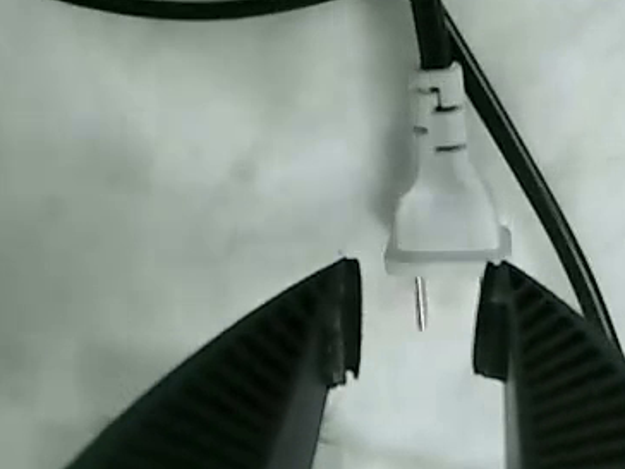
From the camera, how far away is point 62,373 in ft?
0.569

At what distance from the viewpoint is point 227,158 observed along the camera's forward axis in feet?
0.490

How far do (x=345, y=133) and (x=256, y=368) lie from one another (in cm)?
5.3

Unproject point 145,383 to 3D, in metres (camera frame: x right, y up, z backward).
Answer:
(-0.035, -0.031, -0.172)

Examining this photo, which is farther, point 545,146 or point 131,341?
point 131,341

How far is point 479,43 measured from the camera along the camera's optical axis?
0.442ft

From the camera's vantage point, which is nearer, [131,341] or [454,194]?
[454,194]

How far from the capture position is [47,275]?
0.539ft

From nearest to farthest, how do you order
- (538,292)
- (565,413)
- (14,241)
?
1. (565,413)
2. (538,292)
3. (14,241)

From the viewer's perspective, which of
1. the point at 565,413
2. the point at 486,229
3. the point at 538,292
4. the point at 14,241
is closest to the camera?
the point at 565,413

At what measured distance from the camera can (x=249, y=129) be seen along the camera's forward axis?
5.77 inches

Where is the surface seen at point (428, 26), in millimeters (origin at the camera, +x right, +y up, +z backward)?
(19, 35, -127)

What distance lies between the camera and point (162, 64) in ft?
0.471

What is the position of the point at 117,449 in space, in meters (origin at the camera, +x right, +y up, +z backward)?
(-0.022, -0.025, -0.096)

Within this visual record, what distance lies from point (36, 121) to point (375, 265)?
2.70 inches

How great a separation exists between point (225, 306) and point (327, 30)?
0.060 meters

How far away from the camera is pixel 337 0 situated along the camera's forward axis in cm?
13.5

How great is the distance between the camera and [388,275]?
0.155m

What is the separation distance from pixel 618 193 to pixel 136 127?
0.302 feet

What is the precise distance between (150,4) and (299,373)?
71 mm

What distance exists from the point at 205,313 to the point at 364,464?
0.050 metres

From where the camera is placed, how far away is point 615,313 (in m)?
0.153

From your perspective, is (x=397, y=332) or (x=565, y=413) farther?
(x=397, y=332)
